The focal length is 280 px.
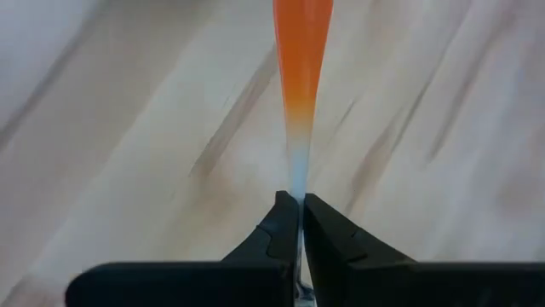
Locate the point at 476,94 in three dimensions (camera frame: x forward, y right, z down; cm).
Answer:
(26.5, 19.6, -6.0)

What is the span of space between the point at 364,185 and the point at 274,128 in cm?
8.9

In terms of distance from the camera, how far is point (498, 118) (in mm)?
275

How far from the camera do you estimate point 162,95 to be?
17.1cm

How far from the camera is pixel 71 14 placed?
0.154 metres

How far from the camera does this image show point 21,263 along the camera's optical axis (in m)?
0.149

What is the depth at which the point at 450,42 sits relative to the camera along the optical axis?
0.252 meters

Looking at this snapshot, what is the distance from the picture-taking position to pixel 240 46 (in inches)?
7.37

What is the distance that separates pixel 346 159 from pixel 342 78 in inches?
2.48

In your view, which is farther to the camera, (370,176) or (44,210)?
(370,176)

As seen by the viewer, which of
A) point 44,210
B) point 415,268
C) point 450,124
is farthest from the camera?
point 450,124

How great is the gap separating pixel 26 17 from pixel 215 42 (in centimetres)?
10.0

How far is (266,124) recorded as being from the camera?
7.64 inches

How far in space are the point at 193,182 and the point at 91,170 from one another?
58 millimetres

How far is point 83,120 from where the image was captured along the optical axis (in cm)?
15.7

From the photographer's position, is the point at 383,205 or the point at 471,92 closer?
the point at 383,205

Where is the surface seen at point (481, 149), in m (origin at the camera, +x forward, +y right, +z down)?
(0.268, 0.203, -0.007)

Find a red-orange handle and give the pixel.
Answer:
(300, 60)
